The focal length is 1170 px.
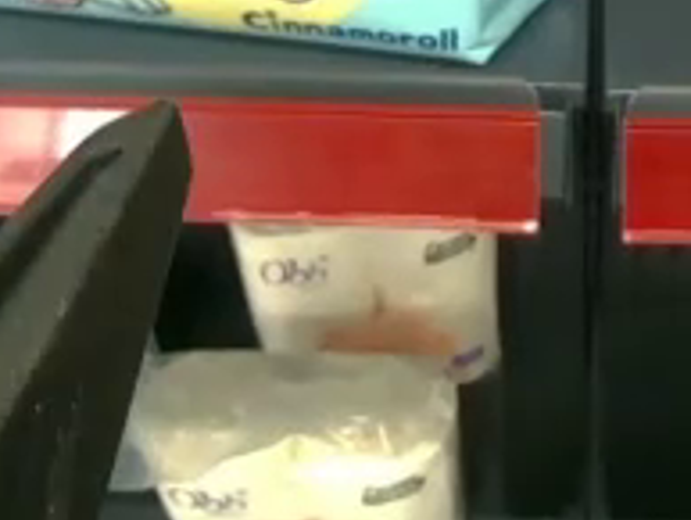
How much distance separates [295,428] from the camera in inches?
22.97

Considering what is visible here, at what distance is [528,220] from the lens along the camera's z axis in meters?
0.36

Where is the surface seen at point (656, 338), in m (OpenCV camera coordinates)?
(0.210, 0.054, 0.779)

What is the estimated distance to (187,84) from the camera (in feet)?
1.23

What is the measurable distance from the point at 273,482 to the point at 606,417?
25.0 cm

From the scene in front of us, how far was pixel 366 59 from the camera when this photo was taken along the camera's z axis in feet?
1.22

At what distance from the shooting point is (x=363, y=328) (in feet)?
2.43

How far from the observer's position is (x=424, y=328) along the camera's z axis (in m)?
0.74

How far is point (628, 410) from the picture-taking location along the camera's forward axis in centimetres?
75.0

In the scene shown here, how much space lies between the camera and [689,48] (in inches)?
14.34

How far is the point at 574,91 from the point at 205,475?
320mm

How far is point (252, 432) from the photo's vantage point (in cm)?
58.8

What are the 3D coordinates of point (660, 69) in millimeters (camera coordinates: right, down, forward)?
(99, -59, 358)

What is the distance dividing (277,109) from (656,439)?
455 mm

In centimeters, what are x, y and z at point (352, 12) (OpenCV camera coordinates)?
(0.3, -7.5, 35.9)

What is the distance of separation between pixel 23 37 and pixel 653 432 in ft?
1.59
